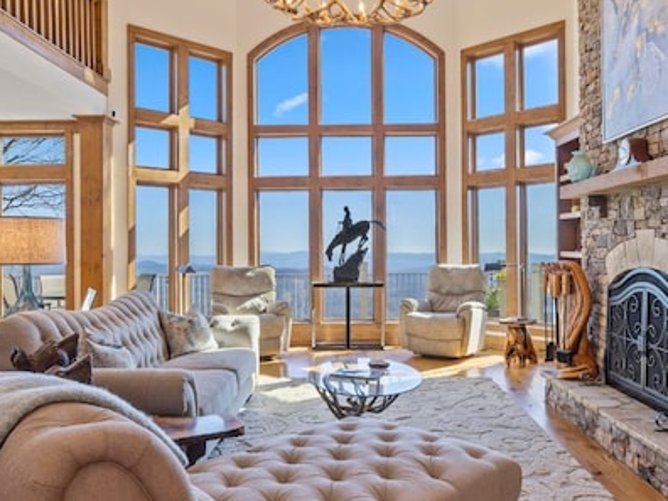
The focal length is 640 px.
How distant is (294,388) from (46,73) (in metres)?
3.36

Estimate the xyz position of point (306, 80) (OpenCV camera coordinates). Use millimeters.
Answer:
(-358, -2202, 8228)

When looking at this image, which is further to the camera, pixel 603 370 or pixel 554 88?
pixel 554 88

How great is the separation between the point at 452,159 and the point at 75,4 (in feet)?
15.0

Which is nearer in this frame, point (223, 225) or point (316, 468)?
point (316, 468)

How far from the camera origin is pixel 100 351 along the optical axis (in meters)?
3.54

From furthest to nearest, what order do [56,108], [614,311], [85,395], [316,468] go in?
[56,108]
[614,311]
[316,468]
[85,395]

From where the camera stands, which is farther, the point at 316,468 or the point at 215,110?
the point at 215,110

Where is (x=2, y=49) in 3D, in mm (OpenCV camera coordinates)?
(-2345, -1421, 4539)

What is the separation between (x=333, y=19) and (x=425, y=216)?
3863 millimetres

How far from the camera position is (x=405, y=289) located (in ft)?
27.3

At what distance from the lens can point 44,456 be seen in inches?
45.6

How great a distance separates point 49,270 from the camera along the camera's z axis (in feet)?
23.4

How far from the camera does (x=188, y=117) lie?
772 centimetres

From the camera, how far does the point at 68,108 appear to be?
6.29m

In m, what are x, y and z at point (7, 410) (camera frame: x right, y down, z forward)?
(-0.65, 0.32, 1.29)

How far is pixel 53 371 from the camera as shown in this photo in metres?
2.52

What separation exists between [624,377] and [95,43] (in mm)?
5734

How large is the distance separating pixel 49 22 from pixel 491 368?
5119 mm

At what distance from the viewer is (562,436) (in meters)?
4.16

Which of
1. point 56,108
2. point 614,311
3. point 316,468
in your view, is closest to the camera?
point 316,468

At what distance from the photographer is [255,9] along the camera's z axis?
805 centimetres

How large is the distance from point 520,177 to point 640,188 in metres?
3.38
